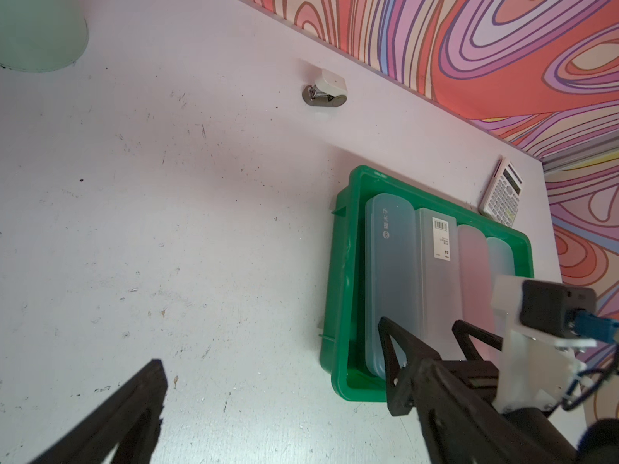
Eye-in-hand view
[request] What is the depth value of the point at 288,403 (mm)? No need to be exact.
[reply] The distance between the lens and the point at 288,403 is 294 millimeters.
[request] am i right that the point at 2,409 is further from camera than the point at 300,439
[reply] no
[request] Give the depth of the point at 112,284 relative to the camera. (Unit: mm) No need to be exact.
[reply] In camera coordinates, the point at 112,284 has a depth of 234 millimeters.
[request] Estimate, in the real 3D scene, the distance from the point at 2,409 to the point at 404,333. (Unit: mm) No need to be exact.
[reply] The distance separating the point at 2,409 and the point at 404,333 is roughly 345 millimeters.
[request] Please report the distance between the lens and the point at 65,347. (Unit: mm) No need to be exact.
[reply] Along the camera's viewing axis, the point at 65,347 is 210 millimeters out.
